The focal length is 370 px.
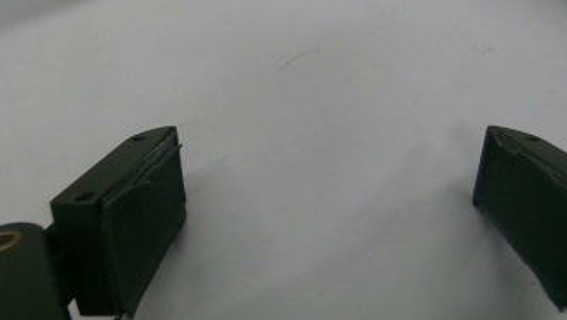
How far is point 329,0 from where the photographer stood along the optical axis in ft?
0.448

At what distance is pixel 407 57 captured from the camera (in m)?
0.124

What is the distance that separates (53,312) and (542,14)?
6.48 inches

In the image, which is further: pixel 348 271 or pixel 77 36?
pixel 77 36

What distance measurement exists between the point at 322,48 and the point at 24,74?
10.3 centimetres

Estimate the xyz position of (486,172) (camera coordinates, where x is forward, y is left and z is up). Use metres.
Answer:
(0.087, -0.049, -0.003)

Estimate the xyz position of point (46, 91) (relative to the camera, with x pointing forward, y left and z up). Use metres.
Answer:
(0.128, 0.079, 0.023)

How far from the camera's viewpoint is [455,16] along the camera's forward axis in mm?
130

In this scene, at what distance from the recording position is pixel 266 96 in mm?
121

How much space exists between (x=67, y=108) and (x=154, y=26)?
41 mm

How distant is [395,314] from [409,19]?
3.92 inches

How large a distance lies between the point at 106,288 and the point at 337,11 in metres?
0.115

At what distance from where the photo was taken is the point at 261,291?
0.096 meters

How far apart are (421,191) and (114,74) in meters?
0.107

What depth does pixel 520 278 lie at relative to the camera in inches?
3.64

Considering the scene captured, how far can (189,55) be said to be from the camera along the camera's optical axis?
13.0cm

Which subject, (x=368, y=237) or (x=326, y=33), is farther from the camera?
(x=326, y=33)

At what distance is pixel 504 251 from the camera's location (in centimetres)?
9.6

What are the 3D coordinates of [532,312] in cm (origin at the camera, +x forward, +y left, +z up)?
(8.9, -6.2, -3.8)

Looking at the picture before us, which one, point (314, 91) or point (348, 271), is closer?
point (348, 271)

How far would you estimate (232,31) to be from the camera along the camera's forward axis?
0.438ft
